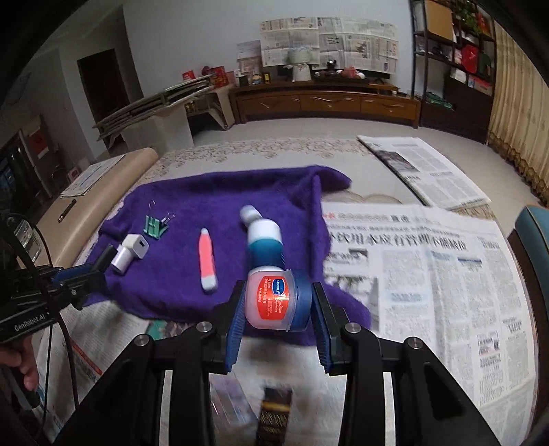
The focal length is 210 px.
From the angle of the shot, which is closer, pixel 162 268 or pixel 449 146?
pixel 162 268

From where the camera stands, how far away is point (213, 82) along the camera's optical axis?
5.329 feet

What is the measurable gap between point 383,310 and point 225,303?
0.508 ft

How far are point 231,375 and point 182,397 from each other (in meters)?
0.135

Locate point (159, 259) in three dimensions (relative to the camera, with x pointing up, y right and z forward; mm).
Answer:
(-34, -159, 250)

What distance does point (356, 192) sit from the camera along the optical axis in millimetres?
299

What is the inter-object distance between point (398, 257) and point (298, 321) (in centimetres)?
16.5

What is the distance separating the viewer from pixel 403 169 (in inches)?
12.66

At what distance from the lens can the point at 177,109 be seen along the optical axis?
4.078ft

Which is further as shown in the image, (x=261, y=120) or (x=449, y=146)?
(x=261, y=120)

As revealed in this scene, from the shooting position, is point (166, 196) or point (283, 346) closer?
point (283, 346)

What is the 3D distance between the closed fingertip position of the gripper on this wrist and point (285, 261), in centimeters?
9.7

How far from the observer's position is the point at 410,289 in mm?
183

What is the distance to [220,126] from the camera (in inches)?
77.79

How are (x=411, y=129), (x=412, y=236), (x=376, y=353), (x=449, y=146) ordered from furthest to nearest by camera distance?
(x=411, y=129)
(x=449, y=146)
(x=412, y=236)
(x=376, y=353)

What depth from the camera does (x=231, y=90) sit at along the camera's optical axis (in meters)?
1.685

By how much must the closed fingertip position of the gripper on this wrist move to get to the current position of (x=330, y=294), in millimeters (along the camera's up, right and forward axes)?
(-11, 39, 28)

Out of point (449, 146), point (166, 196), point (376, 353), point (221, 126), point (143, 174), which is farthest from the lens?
point (221, 126)

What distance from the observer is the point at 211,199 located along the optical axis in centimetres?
32.0

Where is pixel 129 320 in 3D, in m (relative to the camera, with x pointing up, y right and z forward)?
(-0.104, -0.181, 0.193)

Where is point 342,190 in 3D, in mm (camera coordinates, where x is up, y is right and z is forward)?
(65, 97, 306)

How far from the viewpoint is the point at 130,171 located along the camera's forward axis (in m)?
0.433

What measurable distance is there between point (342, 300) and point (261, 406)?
0.360ft

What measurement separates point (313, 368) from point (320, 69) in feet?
7.164

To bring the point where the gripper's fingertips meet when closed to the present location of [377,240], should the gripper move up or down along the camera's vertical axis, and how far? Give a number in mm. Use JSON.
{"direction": "up", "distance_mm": 29}

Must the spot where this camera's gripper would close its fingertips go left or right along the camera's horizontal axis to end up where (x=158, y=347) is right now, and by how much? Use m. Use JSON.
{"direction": "left", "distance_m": 0.049}

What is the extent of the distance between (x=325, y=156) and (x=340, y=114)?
1.706 meters
